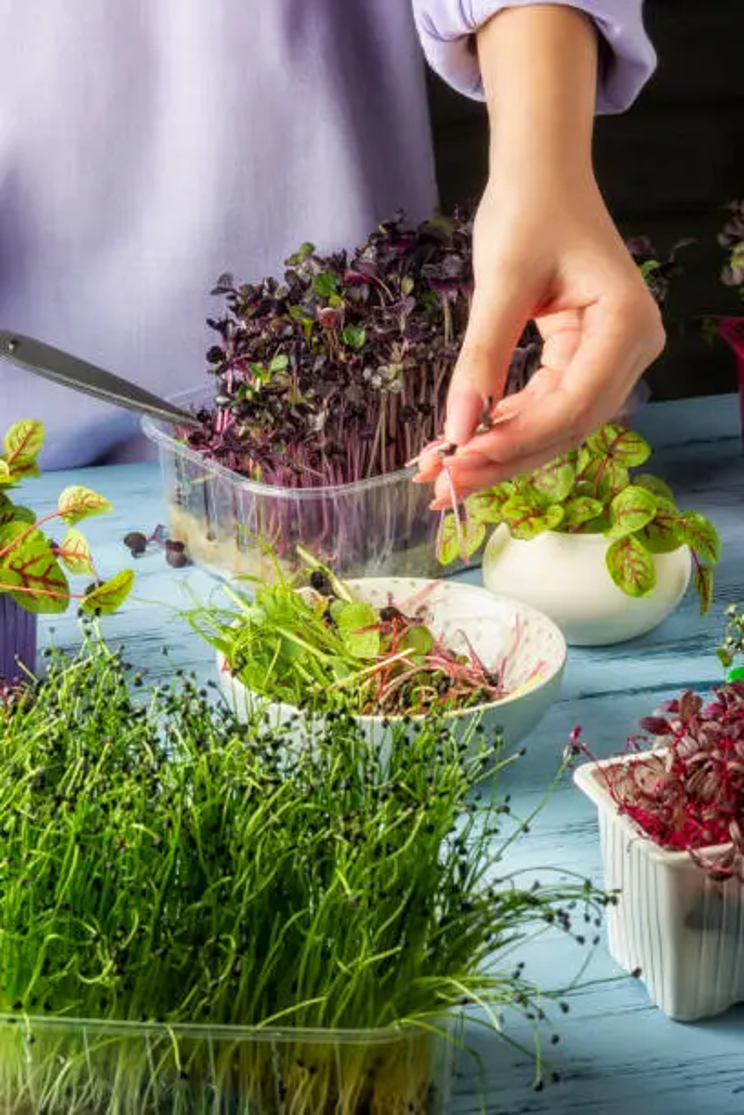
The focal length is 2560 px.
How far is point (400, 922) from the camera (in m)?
0.742
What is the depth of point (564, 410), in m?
0.908
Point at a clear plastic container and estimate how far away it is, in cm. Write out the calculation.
Pixel: (296, 516)
Opposite edges: (168, 491), (460, 567)
Size in pixels = sqrt((460 - 168)^2 + (567 - 491)^2) = 302 px
Physical size: about 12.8 cm
Depth = focal length * physical size / size in pixels = 2560 * 12.8 / 302 = 108.5 cm
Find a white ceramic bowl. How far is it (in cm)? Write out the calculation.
Pixel: (462, 629)
Opposite edges: (217, 658), (564, 651)
Size in pixels = sqrt((564 - 217)^2 + (658 - 651)^2) = 347 px
Physical size: about 13.3 cm
Depth = focal length * physical size / size in pixels = 2560 * 13.3 / 347 = 98.1 cm
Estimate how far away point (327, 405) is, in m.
1.073
